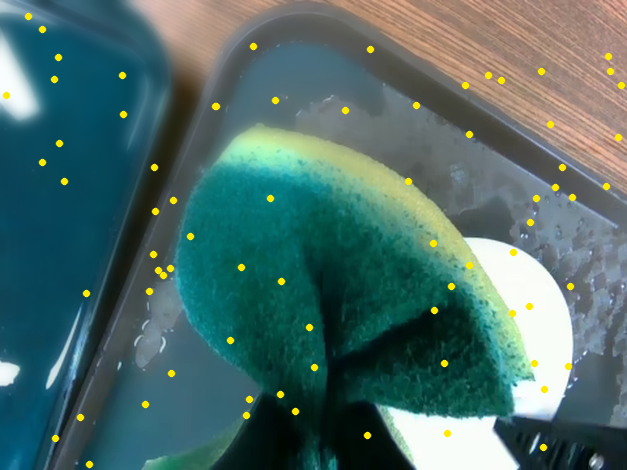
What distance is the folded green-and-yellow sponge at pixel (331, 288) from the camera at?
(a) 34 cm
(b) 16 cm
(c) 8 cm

(c) 8 cm

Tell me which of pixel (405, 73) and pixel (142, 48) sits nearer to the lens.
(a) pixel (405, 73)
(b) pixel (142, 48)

(b) pixel (142, 48)

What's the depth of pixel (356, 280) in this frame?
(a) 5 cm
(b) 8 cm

(b) 8 cm

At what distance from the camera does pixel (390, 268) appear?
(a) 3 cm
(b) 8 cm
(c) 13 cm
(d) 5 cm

(b) 8 cm

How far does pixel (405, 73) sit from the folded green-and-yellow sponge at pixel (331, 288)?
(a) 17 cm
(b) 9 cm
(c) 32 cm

(a) 17 cm

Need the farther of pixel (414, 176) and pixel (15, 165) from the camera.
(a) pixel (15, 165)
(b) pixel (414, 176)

(b) pixel (414, 176)

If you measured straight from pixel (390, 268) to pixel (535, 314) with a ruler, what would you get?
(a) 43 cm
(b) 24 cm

(b) 24 cm

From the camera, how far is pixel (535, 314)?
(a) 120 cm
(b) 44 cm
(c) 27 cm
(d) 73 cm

(c) 27 cm

